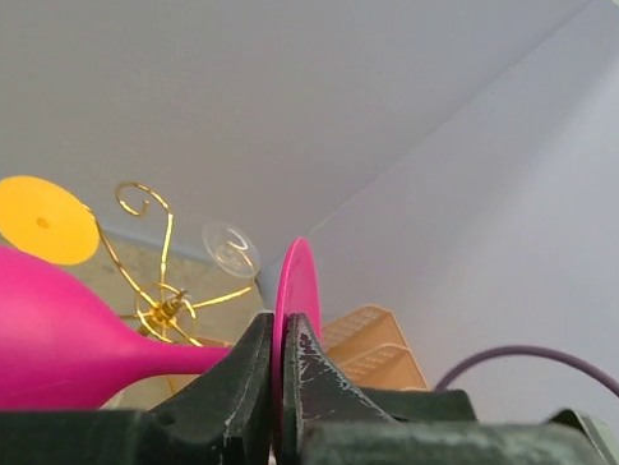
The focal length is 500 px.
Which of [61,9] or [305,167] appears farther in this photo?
[305,167]

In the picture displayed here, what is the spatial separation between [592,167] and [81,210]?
831 mm

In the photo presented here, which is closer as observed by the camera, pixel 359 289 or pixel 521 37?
pixel 521 37

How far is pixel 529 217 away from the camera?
2.966ft

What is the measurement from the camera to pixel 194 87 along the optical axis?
29.60 inches

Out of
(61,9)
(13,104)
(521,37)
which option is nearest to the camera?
(61,9)

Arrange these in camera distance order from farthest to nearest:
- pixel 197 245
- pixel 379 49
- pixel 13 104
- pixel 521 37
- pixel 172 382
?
pixel 197 245
pixel 521 37
pixel 379 49
pixel 172 382
pixel 13 104

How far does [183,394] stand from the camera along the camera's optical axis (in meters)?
0.09

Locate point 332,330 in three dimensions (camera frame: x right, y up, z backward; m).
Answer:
(0.042, -0.179, -0.906)

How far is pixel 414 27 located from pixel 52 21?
0.53 metres

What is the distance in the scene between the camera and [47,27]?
605 millimetres

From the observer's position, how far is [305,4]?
27.94 inches

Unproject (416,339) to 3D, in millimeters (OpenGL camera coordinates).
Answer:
(211, -210, -972)

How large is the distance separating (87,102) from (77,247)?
1.447ft

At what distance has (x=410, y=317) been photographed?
99.1 centimetres

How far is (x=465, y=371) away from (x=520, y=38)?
63.2 cm

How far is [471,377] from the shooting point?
90.7 centimetres

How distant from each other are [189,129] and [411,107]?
0.43 m

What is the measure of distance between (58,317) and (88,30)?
0.59 m

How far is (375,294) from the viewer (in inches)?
41.20

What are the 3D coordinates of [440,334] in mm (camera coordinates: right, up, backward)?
(252, -195, -947)

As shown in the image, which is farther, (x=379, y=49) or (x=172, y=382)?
(x=379, y=49)

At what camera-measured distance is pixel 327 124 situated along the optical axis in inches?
36.32
